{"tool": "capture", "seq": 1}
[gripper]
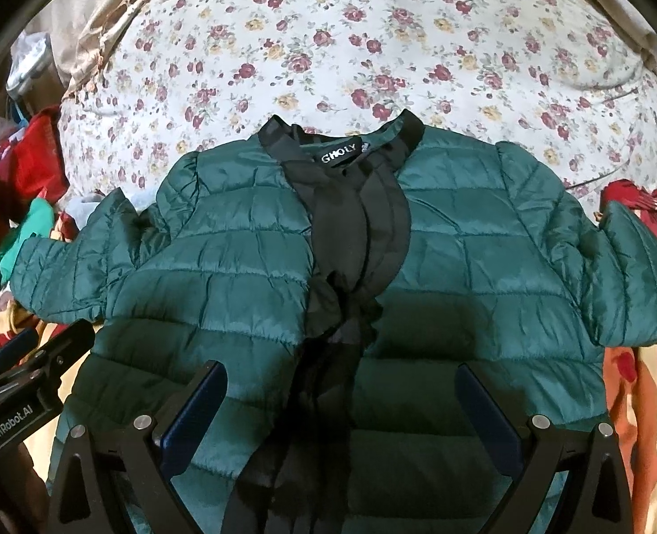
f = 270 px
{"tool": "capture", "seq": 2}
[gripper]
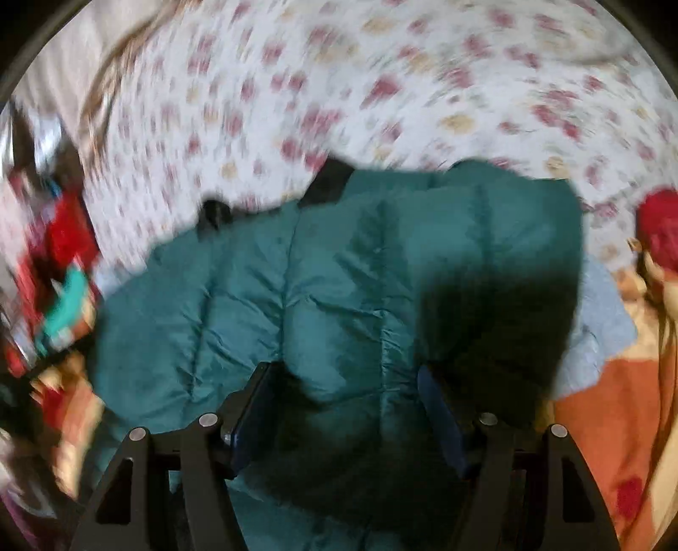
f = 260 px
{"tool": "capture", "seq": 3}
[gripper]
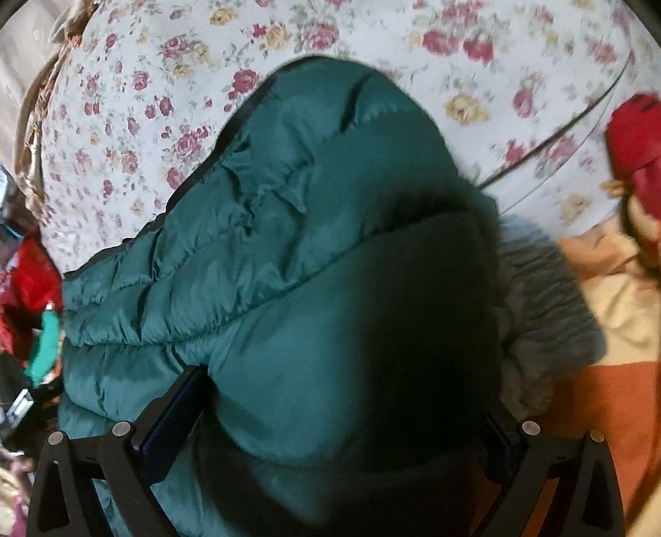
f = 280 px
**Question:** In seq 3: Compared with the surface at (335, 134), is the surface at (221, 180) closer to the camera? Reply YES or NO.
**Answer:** NO

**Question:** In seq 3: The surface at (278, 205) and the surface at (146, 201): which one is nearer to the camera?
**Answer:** That's the surface at (278, 205).

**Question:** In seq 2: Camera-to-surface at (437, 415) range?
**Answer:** Its depth is about 83 millimetres.

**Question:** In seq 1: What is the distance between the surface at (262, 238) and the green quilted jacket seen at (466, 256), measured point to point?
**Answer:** My estimate is 170 millimetres.

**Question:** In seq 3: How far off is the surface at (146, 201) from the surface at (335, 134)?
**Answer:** About 286 millimetres.

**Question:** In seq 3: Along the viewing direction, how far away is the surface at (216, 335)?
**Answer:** That's 88 millimetres.

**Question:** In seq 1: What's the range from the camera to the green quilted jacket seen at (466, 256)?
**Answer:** That's 190 millimetres.

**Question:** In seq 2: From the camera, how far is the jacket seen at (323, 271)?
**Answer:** Approximately 125 millimetres.

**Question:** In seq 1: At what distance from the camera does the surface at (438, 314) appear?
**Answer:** About 168 millimetres.

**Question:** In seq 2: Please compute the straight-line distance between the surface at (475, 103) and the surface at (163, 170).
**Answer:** It's about 438 millimetres.

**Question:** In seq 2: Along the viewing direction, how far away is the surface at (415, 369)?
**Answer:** About 105 millimetres.

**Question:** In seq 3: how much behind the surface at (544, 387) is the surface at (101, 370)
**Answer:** Around 27 millimetres deeper.

